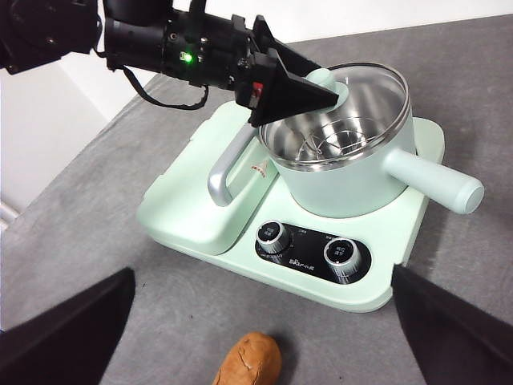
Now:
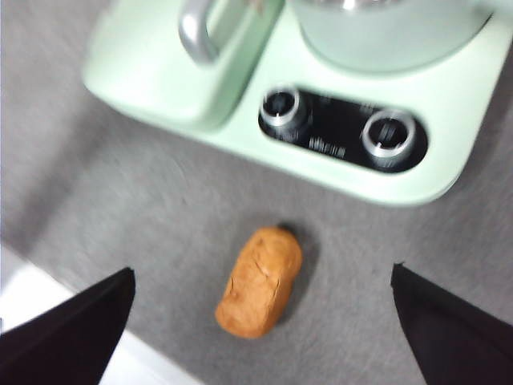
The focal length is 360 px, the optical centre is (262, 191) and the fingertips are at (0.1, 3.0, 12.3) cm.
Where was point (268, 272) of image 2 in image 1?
[249, 365]
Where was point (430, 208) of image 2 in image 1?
[385, 322]
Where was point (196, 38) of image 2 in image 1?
[219, 187]
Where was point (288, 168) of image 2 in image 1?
[272, 279]
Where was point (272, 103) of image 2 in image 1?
[264, 233]
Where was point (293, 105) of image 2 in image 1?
[279, 233]
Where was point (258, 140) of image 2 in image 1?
[253, 259]
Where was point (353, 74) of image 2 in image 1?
[322, 216]
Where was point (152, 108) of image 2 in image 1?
[181, 234]
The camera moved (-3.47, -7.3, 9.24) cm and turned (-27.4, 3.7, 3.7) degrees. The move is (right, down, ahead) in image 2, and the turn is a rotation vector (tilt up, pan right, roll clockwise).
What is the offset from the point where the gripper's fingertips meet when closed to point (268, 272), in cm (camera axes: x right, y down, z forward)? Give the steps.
Same point in image 1: (249, 365)
Lens distortion: small
With the camera's turn undone = (249, 365) rotated by (27.4, -3.7, -3.7) degrees = (233, 182)
Disparity in y = 182 − 272 = -90 px
Pixels from centre = 182 − 191 = -9 px
Depth = (focal length × move down − pixels from centre × move ahead) / disparity = (360 × (-7.3) − (-9) × 9.24) / (-90) = (-2628 − (-83.16)) / (-90) = -2544.84 / (-90) = 28.3 cm
Right of the camera = (x − centre x) × depth / focal length = (268 − 262) × 28.3 / 360 = 0.5 cm
Down from the camera = (y − centre y) × depth / focal length = (272 − 191) × 28.3 / 360 = 6.4 cm
From the fingertips = (right, down, depth) − fingertips = (0.5, 6.4, 28.3) − (0.1, 3.0, 12.3) = (0.4, 3.4, 16.0) cm
Between the fingers? no
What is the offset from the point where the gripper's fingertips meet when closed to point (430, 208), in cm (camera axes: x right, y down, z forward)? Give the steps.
Same point in image 1: (385, 322)
Lens distortion: small
With the camera's turn undone = (385, 322) rotated by (27.4, -3.7, -3.7) degrees = (356, 137)
Disparity in x = 356 − 430 = -74 px
Pixels from centre = 356 − 262 = 94 px
Depth = (focal length × move right − pixels from centre × move ahead) / disparity = (360 × (-3.47) − 94 × 9.24) / (-74) = (-1249.2 − 868.56) / (-74) = -2117.76 / (-74) = 28.6 cm
Right of the camera ≈ 13.2 cm
Down from the camera ≈ 1.4 cm
From the fingertips = (right, down, depth) − fingertips = (13.2, 1.4, 28.6) − (0.1, 3.0, 12.3) = (13.1, -1.6, 16.3) cm
Between the fingers? no
